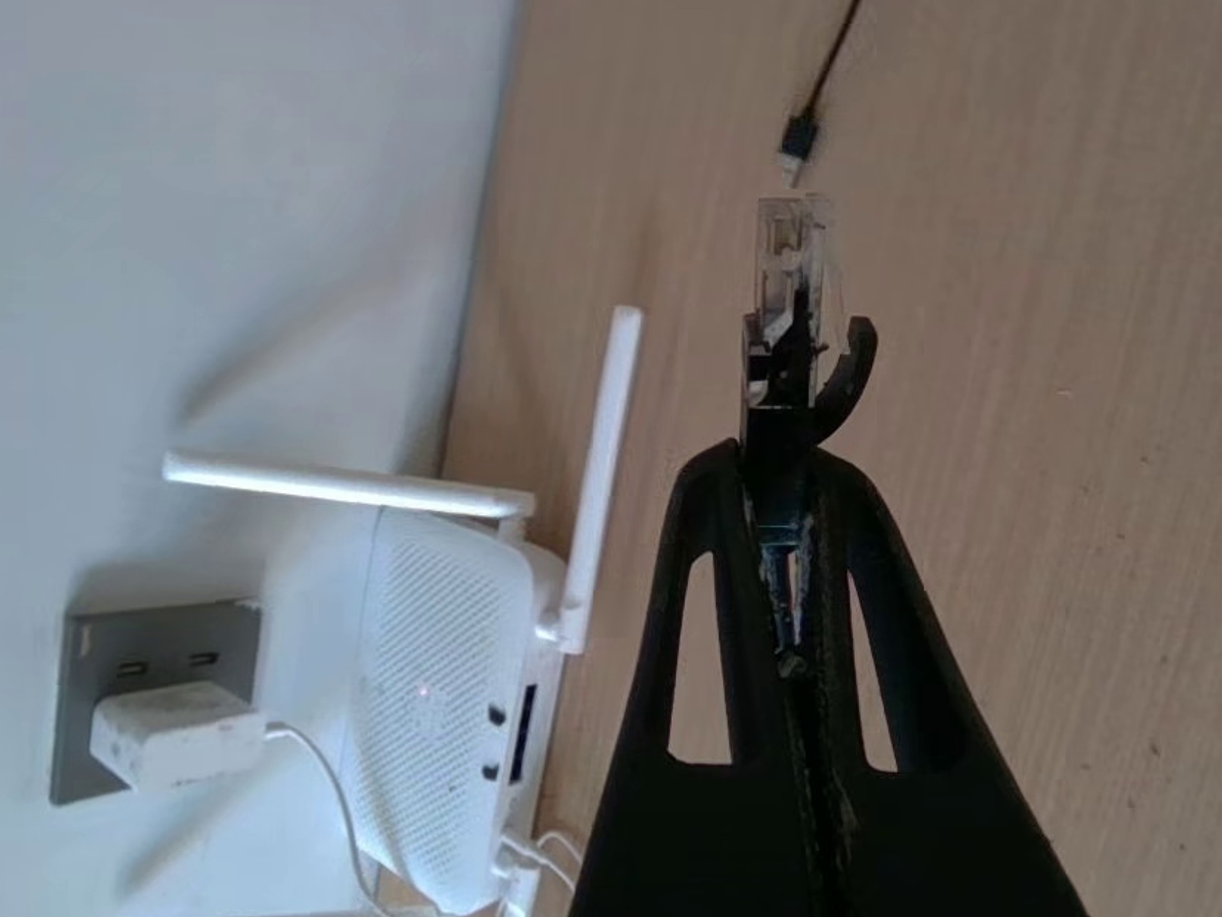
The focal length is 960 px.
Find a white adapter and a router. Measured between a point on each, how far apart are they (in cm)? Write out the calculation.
White adapter: at (177, 734), depth ≈ 41.8 cm
Router: at (439, 715), depth ≈ 54.4 cm
Difference across the image ≈ 8.4 cm
Depth difference = 54.4 - 41.8 = 12.6 cm
Straight-line distance = √(difference across the image² + depth difference²) = √(8.4² + 12.6²) = 15.1 cm
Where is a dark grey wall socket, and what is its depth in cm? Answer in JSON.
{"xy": [157, 640], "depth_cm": 43.1}
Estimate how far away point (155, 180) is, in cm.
38.7
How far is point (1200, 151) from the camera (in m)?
0.35
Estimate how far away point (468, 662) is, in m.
0.53
